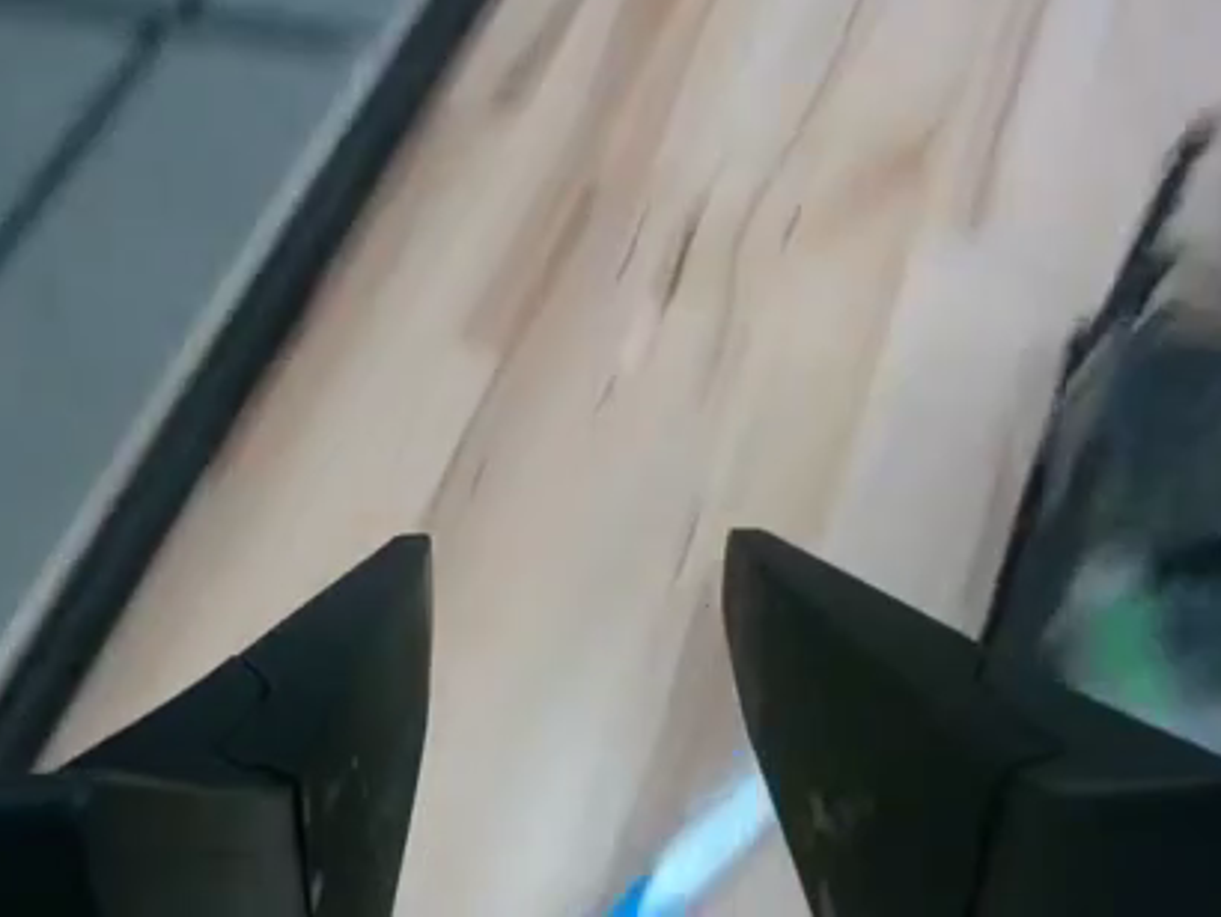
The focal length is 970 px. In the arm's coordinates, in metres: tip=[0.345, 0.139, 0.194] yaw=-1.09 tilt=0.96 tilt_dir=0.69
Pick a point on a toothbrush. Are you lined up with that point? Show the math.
Toothbrush: pixel (722, 832)
Spot straight below the gripper: (744, 837)
Error right in the image ≈ -0.007 m
Error up in the image ≈ 0.002 m
Image right, in the arm's axes = (cos(yaw), sin(yaw)) = (cos(-1.09), sin(-1.09)) = (0.462, -0.887)
Image up, in the arm's axes = (-sin(yaw), cos(yaw)) = (0.887, 0.462)
Move = error right × image right + error up × image up = -0.007 × (0.462, -0.887) + 0.002 × (0.887, 0.462) = (-0.001, 0.007) m
New position = tip + move = (0.345, 0.139) + (-0.001, 0.007) = (0.344, 0.146) m
Length of the move = √((-0.001)² + 0.007²) = 0.007 m
Lined up (within 0.02 m)? 0.007 < 0.02, so yes
